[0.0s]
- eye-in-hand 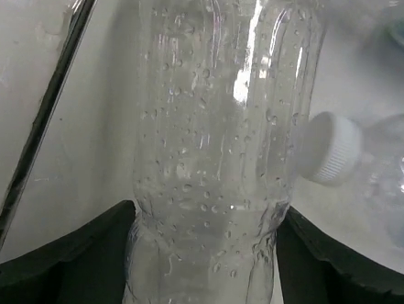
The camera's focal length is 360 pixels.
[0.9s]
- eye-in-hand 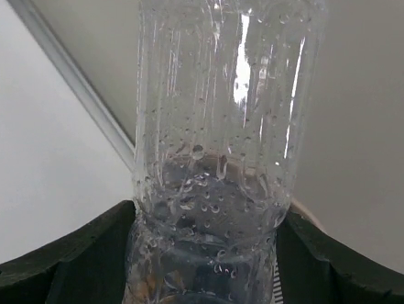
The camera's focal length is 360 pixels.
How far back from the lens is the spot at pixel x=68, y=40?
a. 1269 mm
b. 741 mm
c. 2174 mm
b
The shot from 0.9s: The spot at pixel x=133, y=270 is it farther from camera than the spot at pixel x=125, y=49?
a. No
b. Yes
a
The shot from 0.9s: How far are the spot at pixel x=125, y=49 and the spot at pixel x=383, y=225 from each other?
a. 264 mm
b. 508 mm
b
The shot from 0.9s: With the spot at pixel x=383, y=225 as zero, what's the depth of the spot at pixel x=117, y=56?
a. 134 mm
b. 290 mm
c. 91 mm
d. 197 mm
d
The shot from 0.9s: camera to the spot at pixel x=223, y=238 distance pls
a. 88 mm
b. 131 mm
b
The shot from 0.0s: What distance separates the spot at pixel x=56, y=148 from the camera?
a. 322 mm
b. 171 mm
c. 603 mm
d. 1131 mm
b
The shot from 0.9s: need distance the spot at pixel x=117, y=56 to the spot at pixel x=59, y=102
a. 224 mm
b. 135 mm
b
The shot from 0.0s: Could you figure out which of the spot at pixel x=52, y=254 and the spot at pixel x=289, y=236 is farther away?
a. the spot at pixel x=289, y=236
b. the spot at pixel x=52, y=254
a
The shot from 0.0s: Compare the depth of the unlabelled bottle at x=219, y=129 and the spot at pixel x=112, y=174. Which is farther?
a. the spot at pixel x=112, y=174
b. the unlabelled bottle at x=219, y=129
a
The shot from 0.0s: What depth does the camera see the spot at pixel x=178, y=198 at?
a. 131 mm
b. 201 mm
a
